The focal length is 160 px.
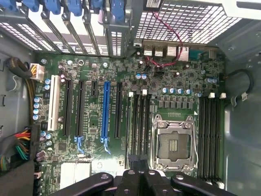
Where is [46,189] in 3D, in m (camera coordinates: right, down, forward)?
(-0.134, 0.144, 0.256)

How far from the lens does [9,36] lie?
203 mm

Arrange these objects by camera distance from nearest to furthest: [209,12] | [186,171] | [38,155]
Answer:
[209,12] < [38,155] < [186,171]

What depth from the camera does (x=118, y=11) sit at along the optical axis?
154 mm

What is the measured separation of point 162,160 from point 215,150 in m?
0.096

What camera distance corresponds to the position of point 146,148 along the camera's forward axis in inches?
10.60

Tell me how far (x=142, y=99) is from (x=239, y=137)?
0.545 feet

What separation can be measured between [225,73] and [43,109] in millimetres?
322

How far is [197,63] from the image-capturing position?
0.941ft

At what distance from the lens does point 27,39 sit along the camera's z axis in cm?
21.3

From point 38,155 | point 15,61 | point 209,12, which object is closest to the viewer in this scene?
point 209,12

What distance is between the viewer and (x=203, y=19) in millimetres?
182

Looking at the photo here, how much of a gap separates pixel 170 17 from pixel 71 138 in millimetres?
227

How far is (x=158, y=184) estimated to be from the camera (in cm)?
8.5

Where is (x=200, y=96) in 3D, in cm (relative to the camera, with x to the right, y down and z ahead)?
(12.2, -0.6, 27.7)

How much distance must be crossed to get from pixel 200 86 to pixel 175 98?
0.169ft

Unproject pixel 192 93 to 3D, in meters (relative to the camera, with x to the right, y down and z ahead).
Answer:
(0.109, -0.012, 0.282)

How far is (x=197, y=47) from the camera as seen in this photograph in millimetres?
262

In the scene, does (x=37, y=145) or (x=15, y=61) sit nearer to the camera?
(x=15, y=61)

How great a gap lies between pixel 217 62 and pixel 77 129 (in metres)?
0.271

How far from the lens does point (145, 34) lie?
230 mm

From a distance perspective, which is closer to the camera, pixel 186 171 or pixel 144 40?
pixel 144 40

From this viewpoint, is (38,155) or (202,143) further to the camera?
(202,143)
